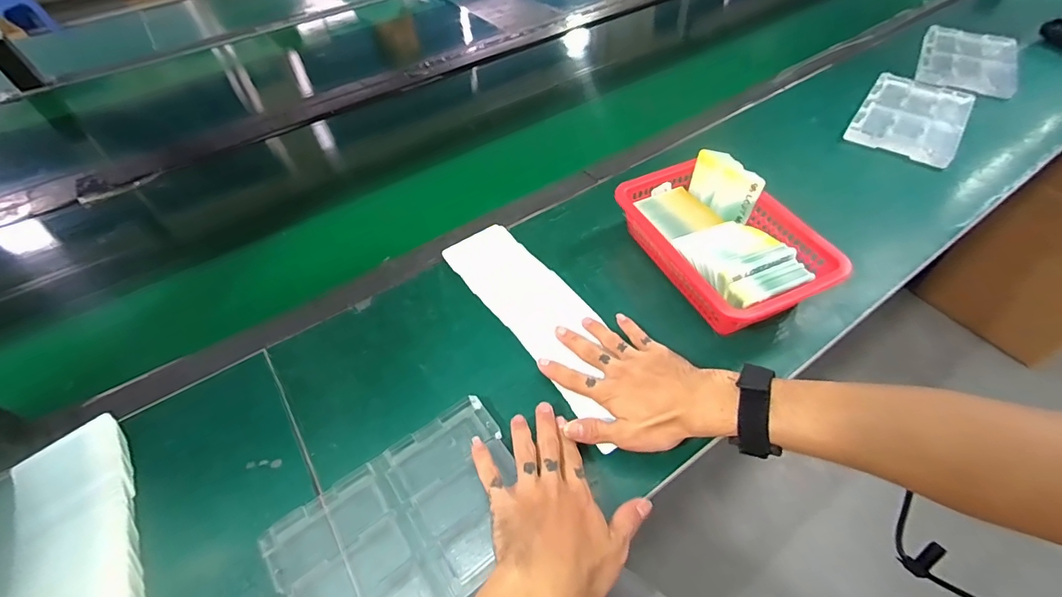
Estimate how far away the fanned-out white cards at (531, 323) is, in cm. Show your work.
Edge pixels: (461, 241), (612, 419)
Actual span ≈ 25.3 cm
Span in pixels = sqrt((612 - 461)^2 + (419 - 241)^2) = 233 px
Focal length ≈ 460 px
Distance = focal length * actual span / span in pixels = 460 * 25.3 / 233 = 49.9 cm
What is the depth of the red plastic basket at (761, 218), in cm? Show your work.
Edge pixels: (614, 192), (852, 270)
Actual span ≈ 28.4 cm
Span in pixels = sqrt((852 - 614)^2 + (270 - 192)^2) = 250 px
Distance = focal length * actual span / span in pixels = 460 * 28.4 / 250 = 52.3 cm
